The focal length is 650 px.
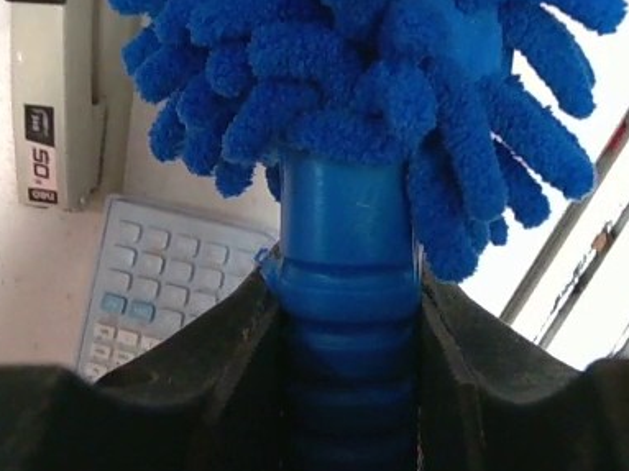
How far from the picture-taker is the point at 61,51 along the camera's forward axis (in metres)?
0.247

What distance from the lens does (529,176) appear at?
0.109 meters

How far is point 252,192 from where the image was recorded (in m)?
0.284

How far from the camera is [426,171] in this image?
0.330 ft

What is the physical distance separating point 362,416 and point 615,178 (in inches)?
7.65

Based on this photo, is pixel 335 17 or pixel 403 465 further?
pixel 403 465

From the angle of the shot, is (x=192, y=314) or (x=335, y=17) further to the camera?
(x=192, y=314)

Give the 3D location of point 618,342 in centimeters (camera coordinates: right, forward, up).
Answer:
(12.5, 26.2, -4.4)

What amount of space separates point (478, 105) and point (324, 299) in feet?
0.130

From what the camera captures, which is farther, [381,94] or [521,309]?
[521,309]

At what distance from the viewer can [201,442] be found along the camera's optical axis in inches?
2.17

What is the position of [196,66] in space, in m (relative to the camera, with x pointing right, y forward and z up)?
(-0.020, 0.108, 0.029)

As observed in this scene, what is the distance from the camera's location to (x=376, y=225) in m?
0.105

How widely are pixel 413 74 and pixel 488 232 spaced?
3.3cm

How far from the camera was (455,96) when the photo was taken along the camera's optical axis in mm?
93

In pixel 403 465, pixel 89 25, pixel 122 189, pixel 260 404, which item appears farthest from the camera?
pixel 122 189

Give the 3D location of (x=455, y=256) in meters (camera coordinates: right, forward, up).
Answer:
(0.022, 0.102, -0.003)

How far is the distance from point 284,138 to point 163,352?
1.46 inches

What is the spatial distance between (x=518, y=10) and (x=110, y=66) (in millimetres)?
219

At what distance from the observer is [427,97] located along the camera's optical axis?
9.1 centimetres

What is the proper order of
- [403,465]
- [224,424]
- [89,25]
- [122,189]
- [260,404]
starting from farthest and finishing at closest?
1. [122,189]
2. [89,25]
3. [403,465]
4. [260,404]
5. [224,424]

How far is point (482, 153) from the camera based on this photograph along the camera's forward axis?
0.095m
